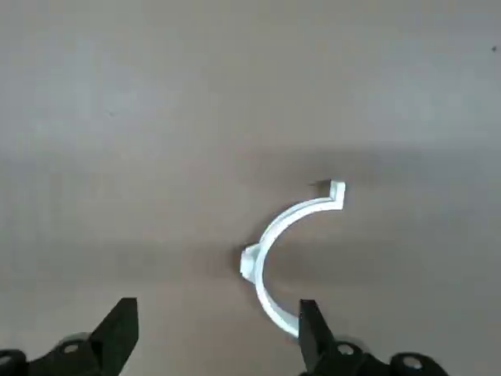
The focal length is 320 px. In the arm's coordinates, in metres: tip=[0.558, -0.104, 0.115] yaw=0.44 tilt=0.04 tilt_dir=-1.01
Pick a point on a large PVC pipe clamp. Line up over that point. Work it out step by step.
Large PVC pipe clamp: at (255, 253)
Spot straight below the gripper: (228, 241)
Offset right in the picture ≈ 0.022 m
Offset up in the picture ≈ -0.009 m
Picture right, in the arm's axes = (cos(yaw), sin(yaw)) = (cos(0.44), sin(0.44)) = (0.905, 0.426)
Picture up, in the arm's axes = (-sin(yaw), cos(yaw)) = (-0.426, 0.905)
Move = offset right × picture right + offset up × picture up = 0.022 × (0.905, 0.426) + (-0.009) × (-0.426, 0.905) = (0.024, 0.001) m
New position = tip + move = (0.558, -0.104) + (0.024, 0.001) = (0.582, -0.103) m
Distance to move = √(0.024² + 0.001²) = 0.024 m
Lined up to begin with (within 0.02 m)? 0.024 ≥ 0.02, so no
